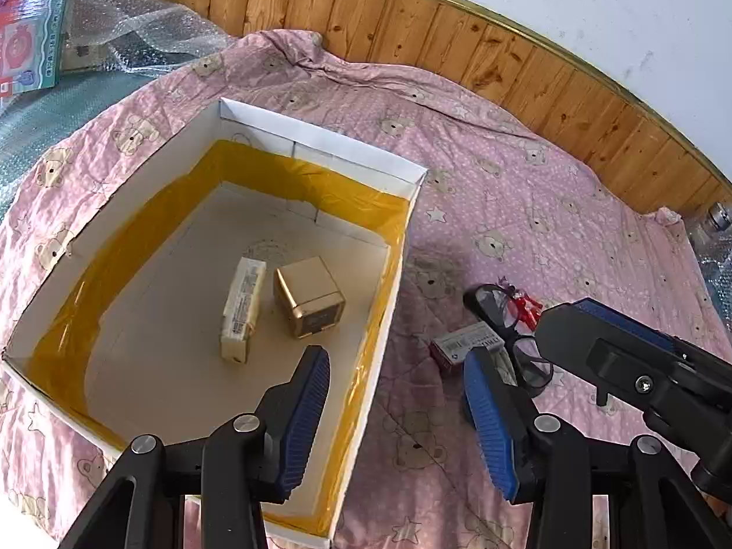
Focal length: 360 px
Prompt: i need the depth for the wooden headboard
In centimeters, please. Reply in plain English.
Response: Around 54.4 cm.

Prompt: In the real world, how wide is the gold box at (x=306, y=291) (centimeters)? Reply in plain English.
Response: Around 5.2 cm, I'd say.

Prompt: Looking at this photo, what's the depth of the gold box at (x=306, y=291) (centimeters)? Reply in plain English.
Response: Roughly 29.7 cm.

